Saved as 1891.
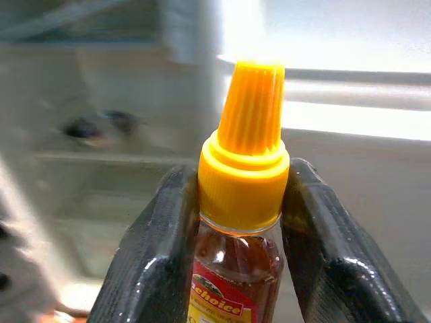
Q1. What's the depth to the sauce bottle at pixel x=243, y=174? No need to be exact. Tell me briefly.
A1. Around 72 millimetres.

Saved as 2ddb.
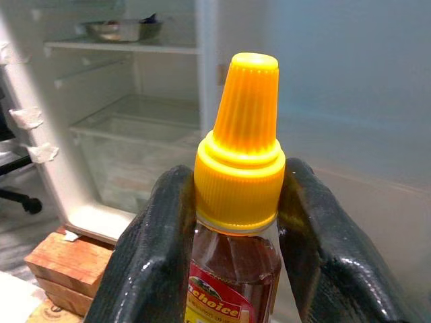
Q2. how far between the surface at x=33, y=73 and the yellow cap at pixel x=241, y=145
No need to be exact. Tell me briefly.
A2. About 598 millimetres.

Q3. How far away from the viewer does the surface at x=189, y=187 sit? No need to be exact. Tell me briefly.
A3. About 79 millimetres.

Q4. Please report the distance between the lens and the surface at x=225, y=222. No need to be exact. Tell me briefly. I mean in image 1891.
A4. The surface at x=225, y=222 sits about 82 millimetres away.

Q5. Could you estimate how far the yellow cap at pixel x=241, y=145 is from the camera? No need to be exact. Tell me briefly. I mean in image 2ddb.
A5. Roughly 72 millimetres from the viewpoint.

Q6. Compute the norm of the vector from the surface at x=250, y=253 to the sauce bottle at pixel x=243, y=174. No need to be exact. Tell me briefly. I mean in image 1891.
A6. 31 millimetres

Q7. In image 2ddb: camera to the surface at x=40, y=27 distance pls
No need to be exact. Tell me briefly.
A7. It's 519 millimetres away.

